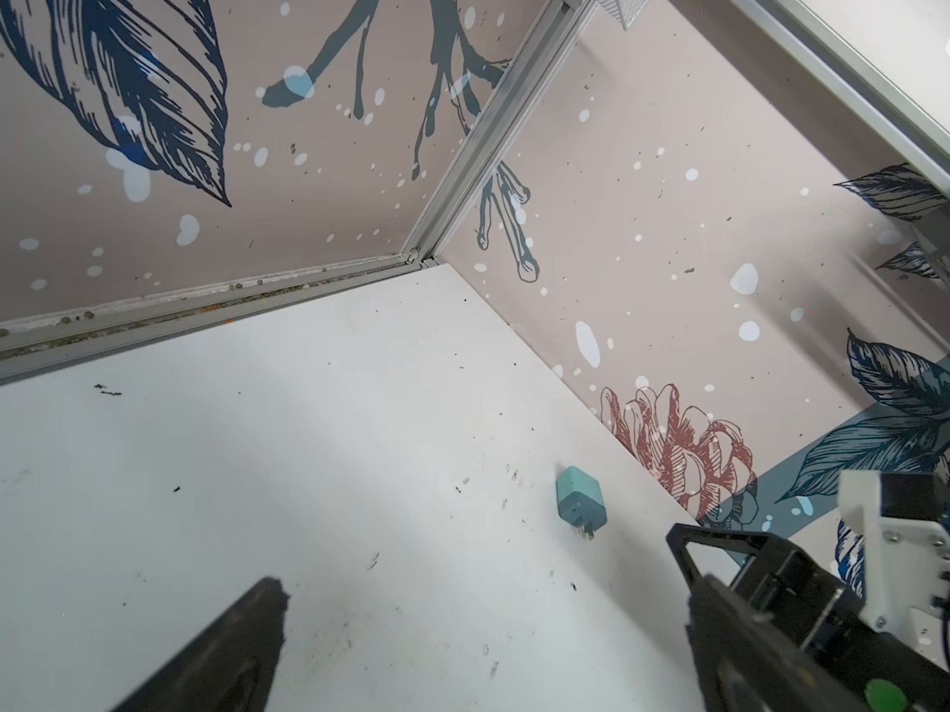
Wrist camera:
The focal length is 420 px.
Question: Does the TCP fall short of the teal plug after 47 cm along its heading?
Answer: no

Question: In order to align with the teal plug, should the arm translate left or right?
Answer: right

